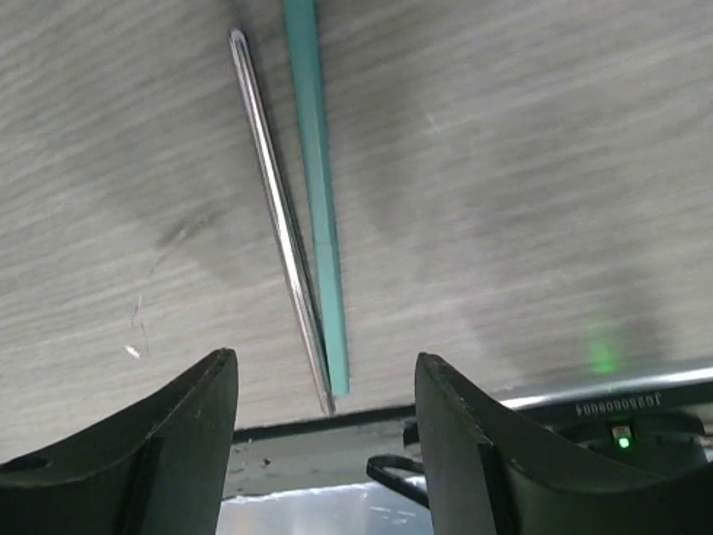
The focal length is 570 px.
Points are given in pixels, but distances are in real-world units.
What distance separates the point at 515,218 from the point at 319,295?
59 millimetres

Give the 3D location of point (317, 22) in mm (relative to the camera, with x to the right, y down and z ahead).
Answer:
(-6, -39, 92)

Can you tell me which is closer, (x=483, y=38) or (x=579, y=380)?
(x=483, y=38)

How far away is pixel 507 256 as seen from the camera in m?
0.152

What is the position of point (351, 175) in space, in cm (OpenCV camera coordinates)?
(-0.1, -2.0, 12.3)

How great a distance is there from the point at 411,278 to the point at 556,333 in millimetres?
65

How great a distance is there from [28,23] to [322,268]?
85 mm

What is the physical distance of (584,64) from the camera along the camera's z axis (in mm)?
101

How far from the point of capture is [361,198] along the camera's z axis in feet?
0.425

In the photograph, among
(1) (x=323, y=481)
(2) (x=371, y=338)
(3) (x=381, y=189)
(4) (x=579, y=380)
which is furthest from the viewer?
(1) (x=323, y=481)

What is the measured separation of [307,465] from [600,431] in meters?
0.169

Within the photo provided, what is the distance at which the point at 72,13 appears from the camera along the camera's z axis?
0.291 feet

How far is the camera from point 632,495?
0.043 meters

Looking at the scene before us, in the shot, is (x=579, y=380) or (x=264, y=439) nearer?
(x=579, y=380)

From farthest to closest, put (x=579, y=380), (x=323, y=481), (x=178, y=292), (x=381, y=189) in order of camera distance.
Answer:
1. (x=323, y=481)
2. (x=579, y=380)
3. (x=178, y=292)
4. (x=381, y=189)

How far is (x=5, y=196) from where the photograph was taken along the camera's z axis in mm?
124

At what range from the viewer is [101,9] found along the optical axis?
88 millimetres

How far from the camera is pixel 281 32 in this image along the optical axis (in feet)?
0.306

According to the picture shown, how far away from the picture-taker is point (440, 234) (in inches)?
5.62

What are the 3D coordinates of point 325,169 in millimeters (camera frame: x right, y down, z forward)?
(-7, -20, 119)

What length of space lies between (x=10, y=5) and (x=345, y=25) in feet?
0.170

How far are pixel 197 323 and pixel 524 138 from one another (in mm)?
115
